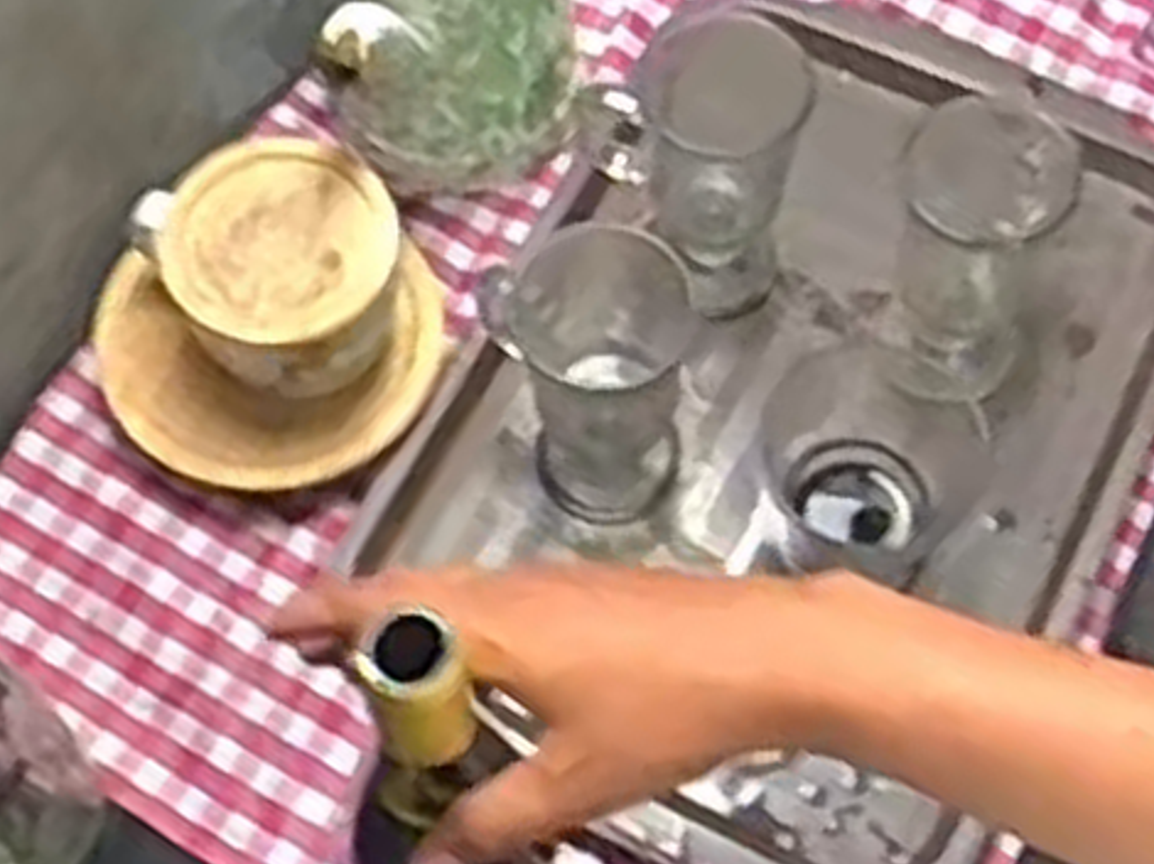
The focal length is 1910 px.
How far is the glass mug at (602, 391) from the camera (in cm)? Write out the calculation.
Edges: (589, 220), (589, 523)
Real span: about 13.0 cm
Span in pixels = 523 - 220 = 303 px
Depth = focal length * real span / span in pixels = 1910 * 13.0 / 303 = 81.9 cm
